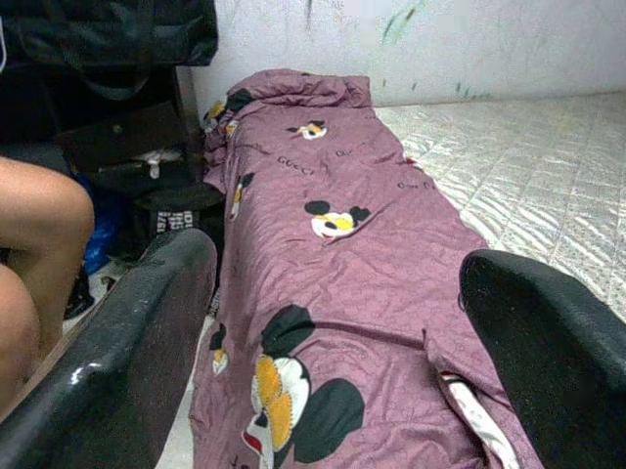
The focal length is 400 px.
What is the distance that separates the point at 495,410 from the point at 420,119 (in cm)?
115.0

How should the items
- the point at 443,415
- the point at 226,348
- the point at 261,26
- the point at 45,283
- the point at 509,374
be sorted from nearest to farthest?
the point at 509,374, the point at 443,415, the point at 45,283, the point at 226,348, the point at 261,26

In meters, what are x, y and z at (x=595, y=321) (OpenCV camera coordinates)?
(0.044, 0.014, 0.062)

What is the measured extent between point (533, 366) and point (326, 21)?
144.8 cm

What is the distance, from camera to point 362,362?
52.6 cm

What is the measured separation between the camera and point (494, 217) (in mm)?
859

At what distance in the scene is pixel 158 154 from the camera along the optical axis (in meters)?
1.073

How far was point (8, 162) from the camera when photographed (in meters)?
0.625

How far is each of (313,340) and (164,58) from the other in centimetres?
72.4

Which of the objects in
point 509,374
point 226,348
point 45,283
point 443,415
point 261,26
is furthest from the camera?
point 261,26

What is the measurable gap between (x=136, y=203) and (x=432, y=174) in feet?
2.631

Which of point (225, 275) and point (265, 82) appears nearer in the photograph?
point (225, 275)

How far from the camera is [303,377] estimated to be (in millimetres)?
528

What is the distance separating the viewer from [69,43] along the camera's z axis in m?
0.832

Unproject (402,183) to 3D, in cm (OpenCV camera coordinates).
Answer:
(20.6, -11.7, 94.0)

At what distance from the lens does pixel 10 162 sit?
2.065 feet

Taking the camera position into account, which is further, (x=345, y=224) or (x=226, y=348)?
(x=226, y=348)

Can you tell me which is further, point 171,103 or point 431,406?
point 171,103

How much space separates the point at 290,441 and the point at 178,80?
86.4 centimetres

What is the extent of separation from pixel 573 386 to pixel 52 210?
2.411 feet

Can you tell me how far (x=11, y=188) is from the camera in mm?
606

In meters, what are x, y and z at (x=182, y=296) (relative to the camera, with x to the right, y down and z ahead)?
(-0.026, 0.012, 0.076)

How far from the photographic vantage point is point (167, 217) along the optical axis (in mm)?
1078
